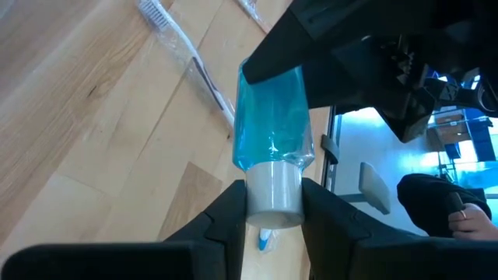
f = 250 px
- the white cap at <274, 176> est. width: 2.0 centimetres
